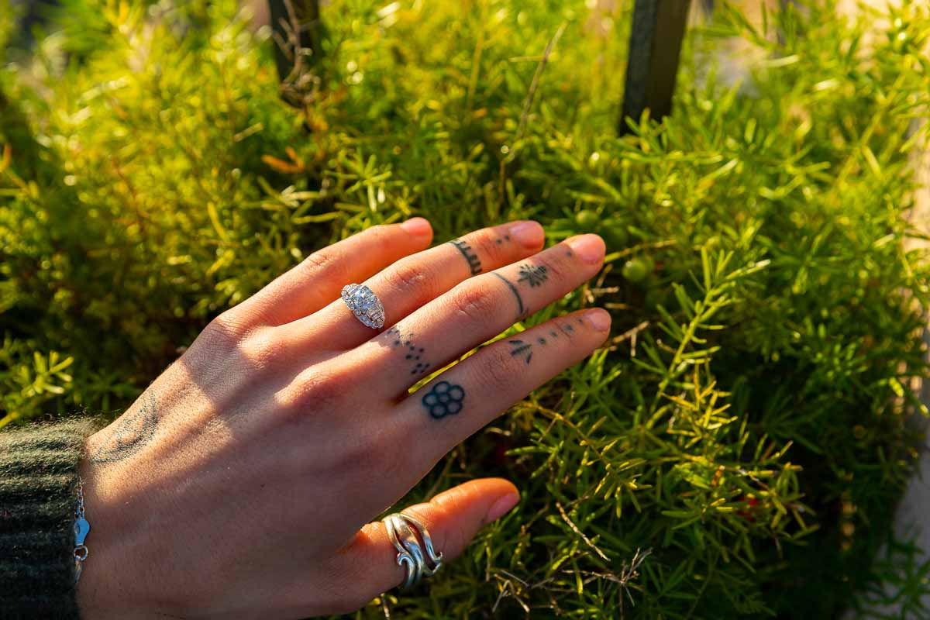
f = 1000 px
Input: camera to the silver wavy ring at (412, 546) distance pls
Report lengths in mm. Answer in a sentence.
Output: The camera is separated from the silver wavy ring at (412, 546) by 327 mm.
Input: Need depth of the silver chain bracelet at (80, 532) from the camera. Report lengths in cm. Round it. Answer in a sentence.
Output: The z-distance from the camera to the silver chain bracelet at (80, 532) is 31 cm.
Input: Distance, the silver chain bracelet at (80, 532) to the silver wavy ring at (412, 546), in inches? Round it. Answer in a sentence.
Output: As the crow flies, the silver chain bracelet at (80, 532) to the silver wavy ring at (412, 546) is 4 in.
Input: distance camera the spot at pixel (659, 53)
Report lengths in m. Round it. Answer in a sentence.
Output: From where the picture was taken, the spot at pixel (659, 53) is about 0.39 m away.
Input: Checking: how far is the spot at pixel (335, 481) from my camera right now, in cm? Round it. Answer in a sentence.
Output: The spot at pixel (335, 481) has a depth from the camera of 30 cm.
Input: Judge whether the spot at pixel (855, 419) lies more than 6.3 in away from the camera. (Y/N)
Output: Y
